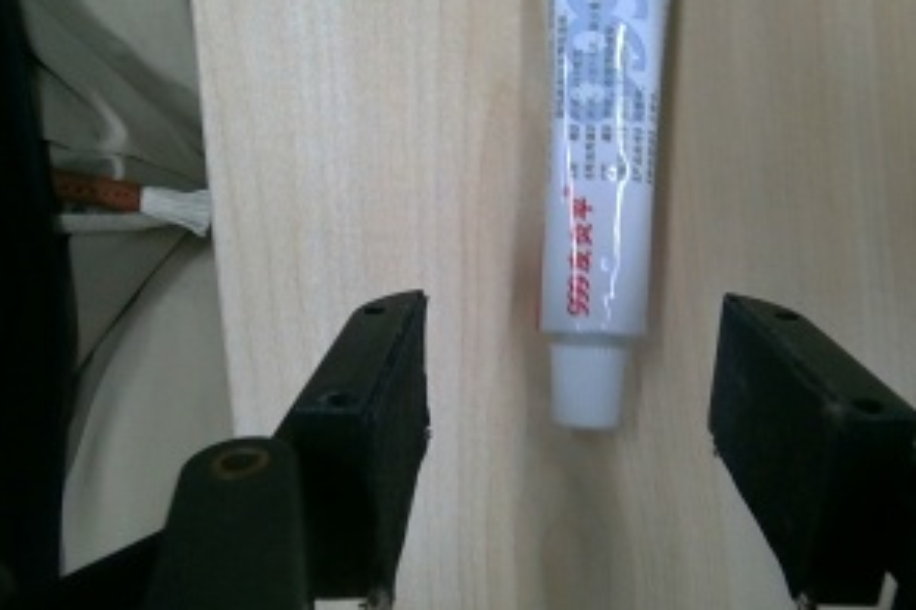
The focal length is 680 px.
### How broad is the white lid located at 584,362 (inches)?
0.5

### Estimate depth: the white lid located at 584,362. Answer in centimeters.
12.9

